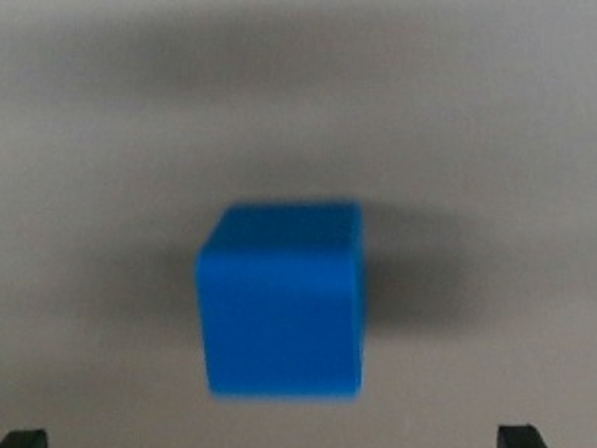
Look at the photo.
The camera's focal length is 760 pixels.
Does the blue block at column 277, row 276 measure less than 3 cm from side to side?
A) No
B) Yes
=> A
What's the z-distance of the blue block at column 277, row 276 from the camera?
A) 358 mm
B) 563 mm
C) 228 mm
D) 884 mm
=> C
